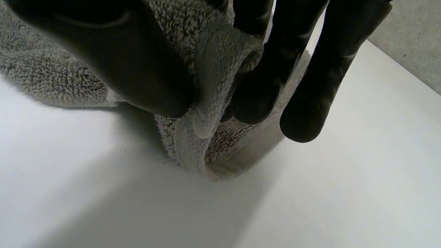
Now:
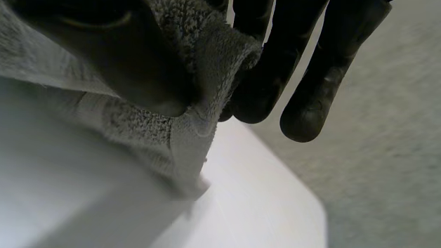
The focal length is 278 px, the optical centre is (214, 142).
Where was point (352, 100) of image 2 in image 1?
out of view
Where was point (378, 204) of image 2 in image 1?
out of view
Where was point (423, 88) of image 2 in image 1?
out of view
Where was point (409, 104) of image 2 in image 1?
out of view
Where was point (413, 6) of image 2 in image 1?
out of view
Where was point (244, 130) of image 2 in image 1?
[370, 57]
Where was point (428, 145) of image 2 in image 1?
out of view
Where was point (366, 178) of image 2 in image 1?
out of view
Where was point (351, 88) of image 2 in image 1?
out of view
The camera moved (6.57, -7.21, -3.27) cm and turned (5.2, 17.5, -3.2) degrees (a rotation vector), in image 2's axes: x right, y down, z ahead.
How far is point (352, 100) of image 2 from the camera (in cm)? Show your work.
Match in image 1: out of view, so can't triangulate
Depth ≈ 61.7 cm
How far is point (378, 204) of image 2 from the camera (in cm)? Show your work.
Match in image 1: out of view, so can't triangulate
Depth ≈ 67.2 cm
